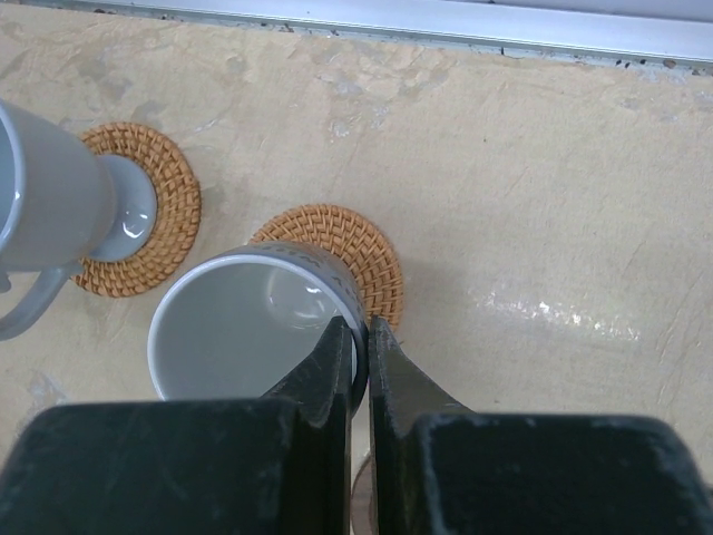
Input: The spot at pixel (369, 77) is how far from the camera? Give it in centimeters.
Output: about 25.0 centimeters
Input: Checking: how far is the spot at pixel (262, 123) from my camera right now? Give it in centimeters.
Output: about 25.9 centimeters
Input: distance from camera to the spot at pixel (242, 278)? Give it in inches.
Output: about 6.6 inches
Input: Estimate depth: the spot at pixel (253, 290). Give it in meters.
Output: about 0.178 meters
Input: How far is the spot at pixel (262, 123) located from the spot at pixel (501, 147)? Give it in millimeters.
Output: about 139 millimeters
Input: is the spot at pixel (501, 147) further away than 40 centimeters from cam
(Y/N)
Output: N
